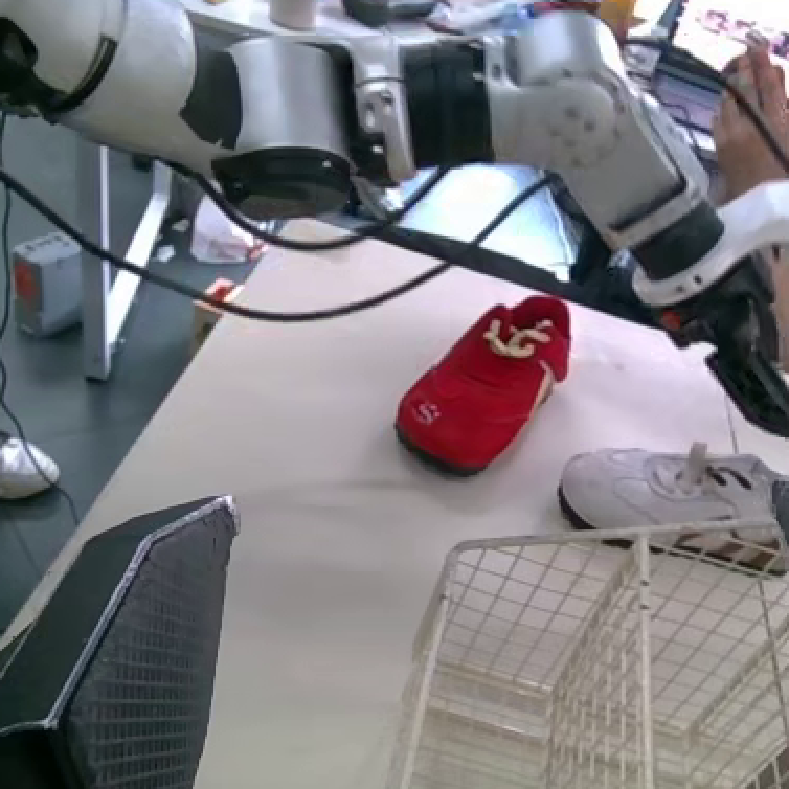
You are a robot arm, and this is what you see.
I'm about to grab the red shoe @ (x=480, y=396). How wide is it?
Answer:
Somewhere near 7.0 cm.
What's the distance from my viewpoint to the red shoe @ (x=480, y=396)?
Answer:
I'd say 53.1 cm.
